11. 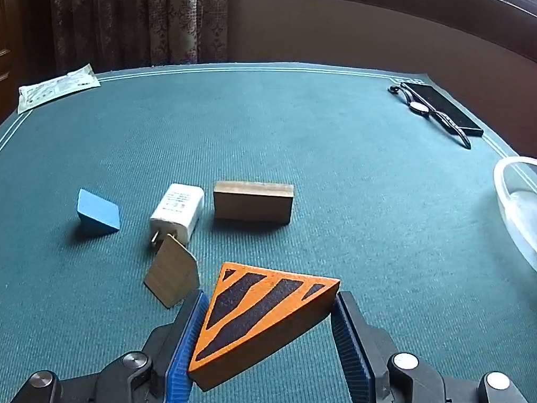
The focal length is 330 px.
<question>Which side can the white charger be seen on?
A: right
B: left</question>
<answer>B</answer>
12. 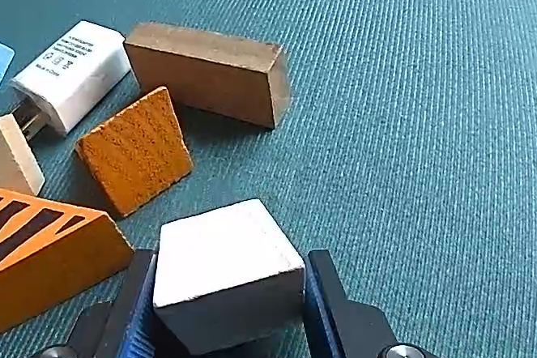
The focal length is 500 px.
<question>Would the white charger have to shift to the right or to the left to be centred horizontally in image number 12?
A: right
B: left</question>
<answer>A</answer>
